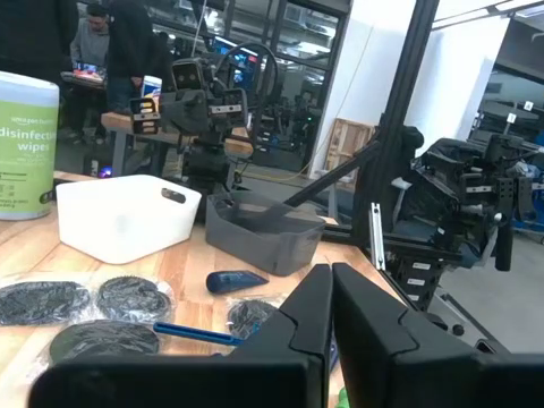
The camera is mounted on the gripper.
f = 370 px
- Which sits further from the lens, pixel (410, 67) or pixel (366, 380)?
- pixel (410, 67)
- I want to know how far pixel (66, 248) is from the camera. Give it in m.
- 0.560 metres
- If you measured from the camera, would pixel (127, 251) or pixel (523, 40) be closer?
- pixel (127, 251)
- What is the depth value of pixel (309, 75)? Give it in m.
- 4.326 metres
